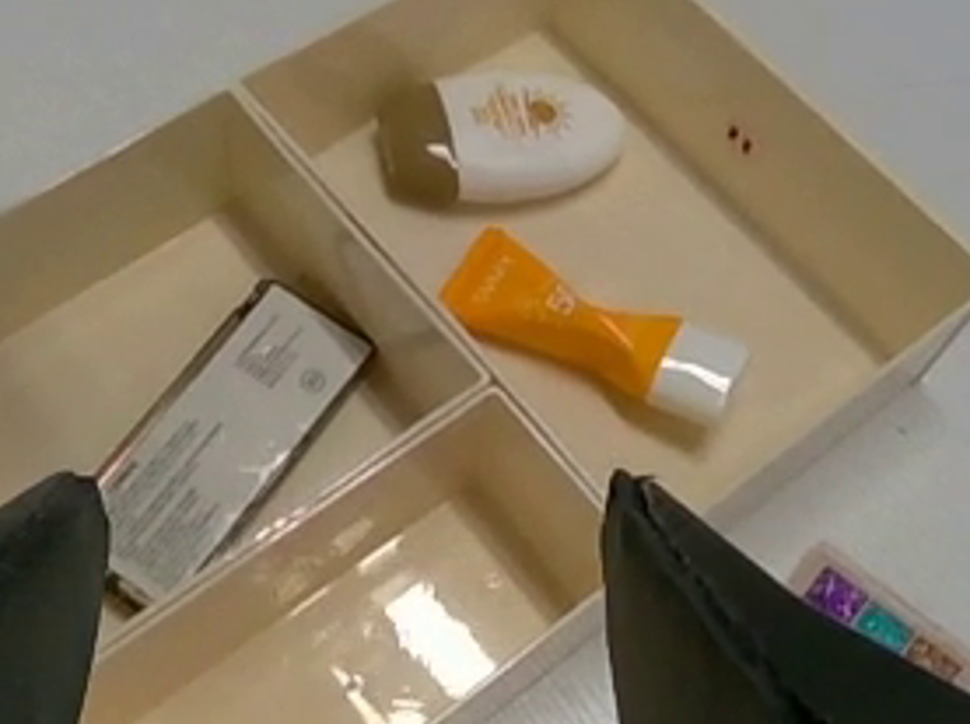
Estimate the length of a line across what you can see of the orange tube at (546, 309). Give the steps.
Real span ≈ 8.5 cm
Opposite edges: (459, 267), (660, 365)
Apparent span = √((660 − 459)² + (365 − 267)²) = 224 px
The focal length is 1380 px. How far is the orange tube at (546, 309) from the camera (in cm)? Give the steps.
Depth = focal length × real span / apparent span = 1380 × 8.5 / 224 = 52.4 cm
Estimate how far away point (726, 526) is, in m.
0.487
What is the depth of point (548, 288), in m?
0.507
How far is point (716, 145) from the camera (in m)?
0.548
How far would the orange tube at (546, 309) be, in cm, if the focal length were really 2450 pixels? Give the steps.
Depth = focal length × real span / apparent span = 2450 × 8.5 / 224 = 93.0 cm
